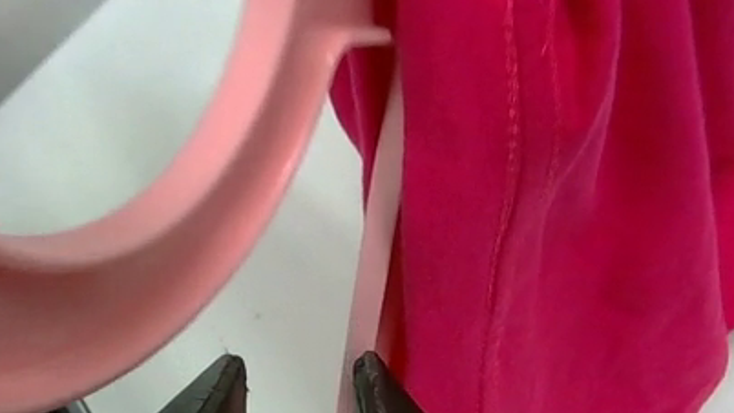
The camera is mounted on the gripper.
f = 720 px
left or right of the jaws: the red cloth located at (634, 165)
Right.

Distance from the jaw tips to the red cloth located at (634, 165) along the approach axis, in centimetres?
Around 5.0 cm.

